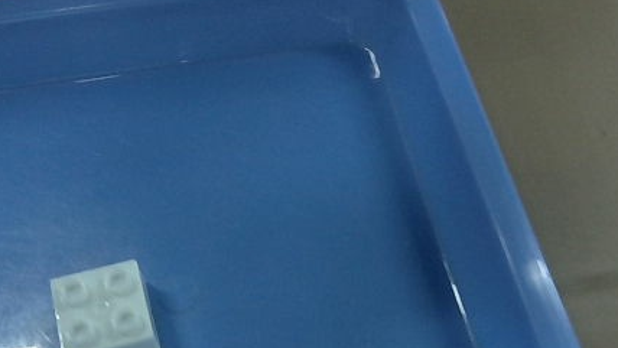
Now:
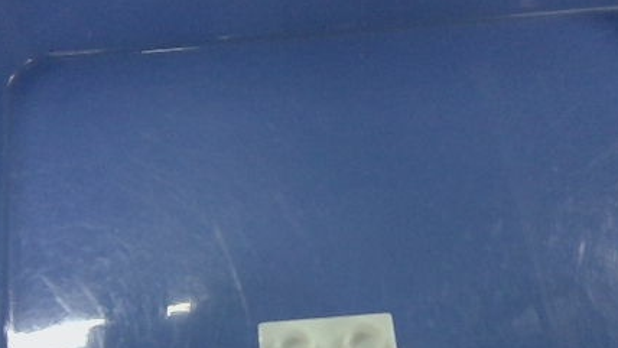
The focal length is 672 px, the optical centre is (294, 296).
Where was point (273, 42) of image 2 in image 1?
[89, 80]
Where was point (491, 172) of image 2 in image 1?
[235, 164]
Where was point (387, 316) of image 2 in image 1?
[133, 262]
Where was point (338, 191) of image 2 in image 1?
[127, 182]
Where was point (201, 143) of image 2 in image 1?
[34, 154]
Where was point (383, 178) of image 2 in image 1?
[159, 171]
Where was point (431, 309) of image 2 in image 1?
[184, 257]
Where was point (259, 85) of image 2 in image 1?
[77, 112]
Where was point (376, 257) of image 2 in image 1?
[150, 225]
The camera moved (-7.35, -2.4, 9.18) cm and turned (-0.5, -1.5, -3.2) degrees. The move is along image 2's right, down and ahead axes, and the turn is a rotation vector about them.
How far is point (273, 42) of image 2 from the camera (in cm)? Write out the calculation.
Same point in image 1: (89, 80)
Lens distortion: small
Corrected for the turn = (89, 80) rotated by (0.5, 1.5, 3.2) degrees = (120, 65)
Shift in x = 120 - 273 = -153 px
Pixels from centre = 120 - 294 = -174 px
Depth = (focal length · move right - pixels from centre · move ahead) / shift = (672 · (-7.35) - (-174) · 9.18) / (-153) = (-4939.2 - (-1597.32)) / (-153) = -3341.88 / (-153) = 21.8 cm
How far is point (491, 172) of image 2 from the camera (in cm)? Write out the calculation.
Same point in image 1: (235, 164)
Lens distortion: small
Corrected for the turn = (235, 164) rotated by (0.5, 1.5, 3.2) degrees = (260, 156)
Shift in x = 260 - 491 = -231 px
Pixels from centre = 260 - 294 = -34 px
Depth = (focal length · move right - pixels from centre · move ahead) / shift = (672 · (-7.35) - (-34) · 9.18) / (-231) = (-4939.2 - (-312.12)) / (-231) = -4627.08 / (-231) = 20.0 cm
